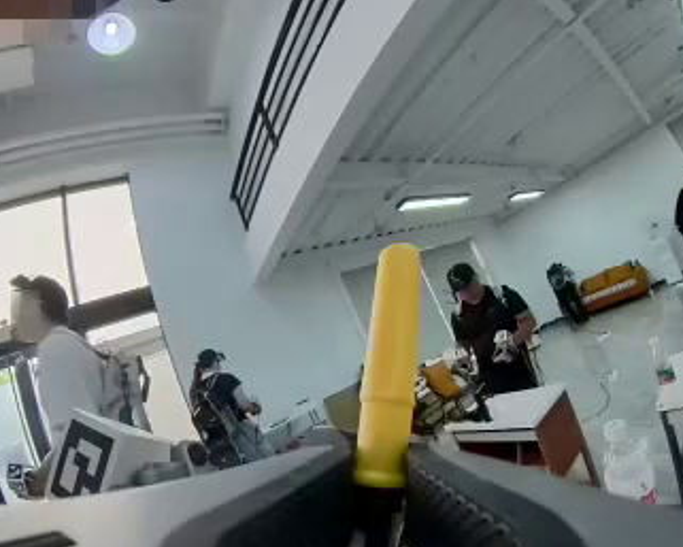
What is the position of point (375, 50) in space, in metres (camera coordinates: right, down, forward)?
(0.151, -1.190, 1.520)

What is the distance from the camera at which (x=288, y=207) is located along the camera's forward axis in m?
2.772

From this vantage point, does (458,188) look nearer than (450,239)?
Yes

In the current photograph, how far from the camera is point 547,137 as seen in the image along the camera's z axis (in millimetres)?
3560

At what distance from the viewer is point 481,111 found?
2606 millimetres

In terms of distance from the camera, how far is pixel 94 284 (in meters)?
3.564

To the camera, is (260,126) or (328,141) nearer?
(328,141)

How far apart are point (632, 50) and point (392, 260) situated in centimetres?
418.5

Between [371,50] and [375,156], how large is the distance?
1564mm

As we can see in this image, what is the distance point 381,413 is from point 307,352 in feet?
13.497

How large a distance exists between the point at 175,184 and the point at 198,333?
201.1 cm

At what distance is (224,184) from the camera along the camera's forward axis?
4.379 meters

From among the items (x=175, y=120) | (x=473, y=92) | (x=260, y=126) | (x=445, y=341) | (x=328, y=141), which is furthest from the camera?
(x=445, y=341)

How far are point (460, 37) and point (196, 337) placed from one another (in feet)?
12.784

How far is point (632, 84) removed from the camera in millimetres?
2652

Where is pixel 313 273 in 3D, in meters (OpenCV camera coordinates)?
(-0.391, -0.002, 4.511)

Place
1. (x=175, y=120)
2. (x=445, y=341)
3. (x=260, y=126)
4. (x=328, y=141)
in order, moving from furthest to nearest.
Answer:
(x=445, y=341), (x=175, y=120), (x=260, y=126), (x=328, y=141)

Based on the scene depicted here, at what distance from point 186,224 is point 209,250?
462 mm

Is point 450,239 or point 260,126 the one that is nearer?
point 260,126

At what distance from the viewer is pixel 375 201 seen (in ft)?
12.796

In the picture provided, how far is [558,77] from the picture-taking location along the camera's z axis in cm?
243.8

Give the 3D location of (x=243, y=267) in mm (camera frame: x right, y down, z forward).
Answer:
(-1268, -88, 4130)

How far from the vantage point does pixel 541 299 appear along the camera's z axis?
4.957 metres
